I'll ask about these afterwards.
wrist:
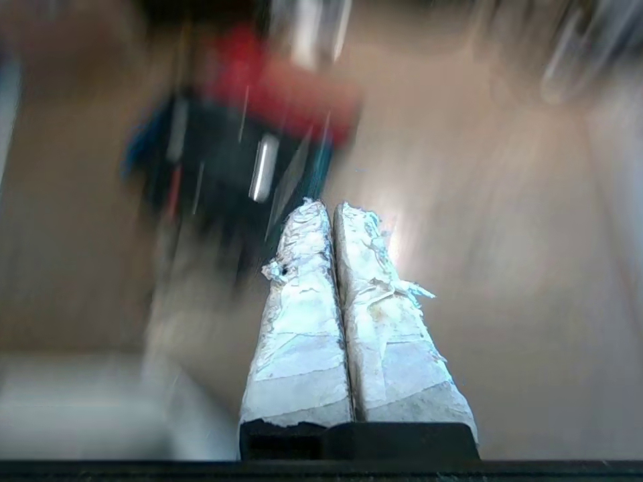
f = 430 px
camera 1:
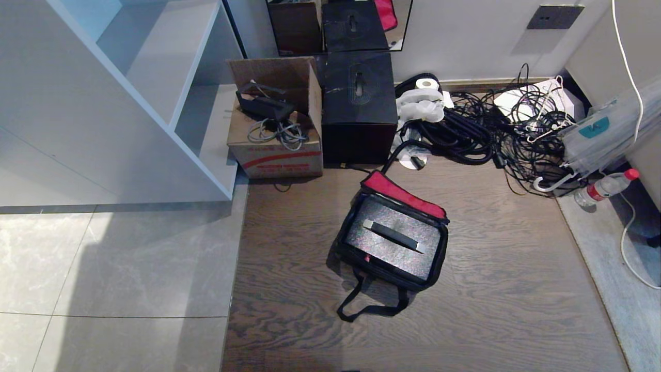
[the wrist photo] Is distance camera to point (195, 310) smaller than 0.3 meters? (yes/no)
No
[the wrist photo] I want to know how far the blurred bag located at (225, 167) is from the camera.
Somewhere near 0.649 meters.
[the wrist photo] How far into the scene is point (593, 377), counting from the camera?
Depth: 0.681 meters.
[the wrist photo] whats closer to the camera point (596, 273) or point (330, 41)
Point (596, 273), I think.
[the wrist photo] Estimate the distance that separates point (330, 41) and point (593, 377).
I get 0.749 meters.
